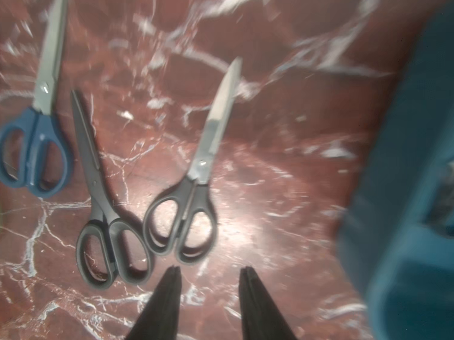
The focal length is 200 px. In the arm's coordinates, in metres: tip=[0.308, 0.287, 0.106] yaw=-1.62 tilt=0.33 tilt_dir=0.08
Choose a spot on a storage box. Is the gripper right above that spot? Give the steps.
Storage box: at (426, 140)
Where the gripper would land: (215, 206)
Offset right in the picture ≈ 0.114 m
Offset up in the picture ≈ 0.061 m
Picture right, in the arm's axes = (cos(yaw), sin(yaw)) = (cos(-1.62), sin(-1.62)) = (-0.049, -0.999)
Picture up, in the arm's axes = (-sin(yaw), cos(yaw)) = (0.999, -0.049)
Move = offset right × picture right + offset up × picture up = 0.114 × (-0.049, -0.999) + 0.061 × (0.999, -0.049) = (0.055, -0.117) m
Target = tip + move = (0.308, 0.287) + (0.055, -0.117) = (0.363, 0.170) m
Distance to move = √(0.055² + (-0.117)²) = 0.129 m
Lined up (within 0.02 m)? 0.129 ≥ 0.02, so no
